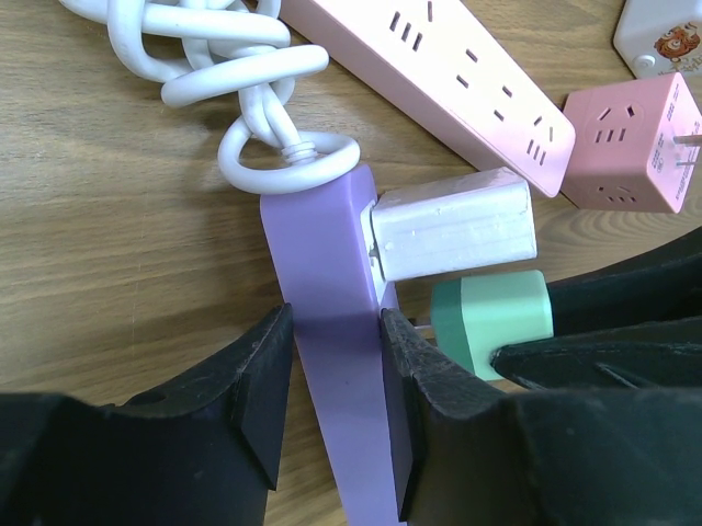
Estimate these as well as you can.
If you cropped inward from the left edge of this photo, which would be cut off first, the pink power strip or the pink cube adapter? the pink power strip
If a sideways scanning beam hits the pink power strip after the pink cube adapter, is it travelling toward the left or right? left
With y measured upward from the image's bottom edge, is the y of the pink cube adapter greater than the y of the pink power strip? no
If this scene were split into depth-ordered layers for compositing, would the layer for the white charger sit above the layer for the pink cube adapter? yes
